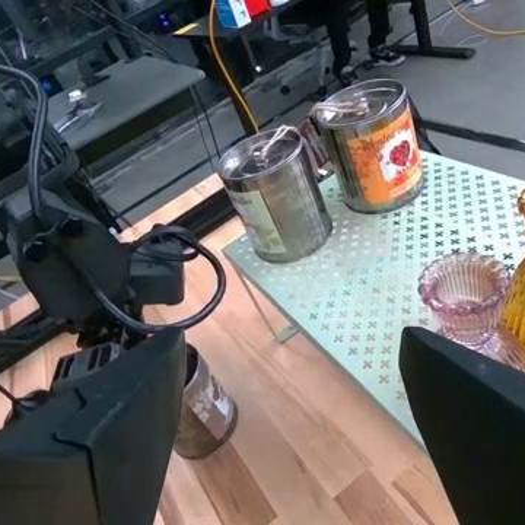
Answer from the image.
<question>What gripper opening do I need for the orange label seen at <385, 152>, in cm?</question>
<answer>5.6 cm</answer>
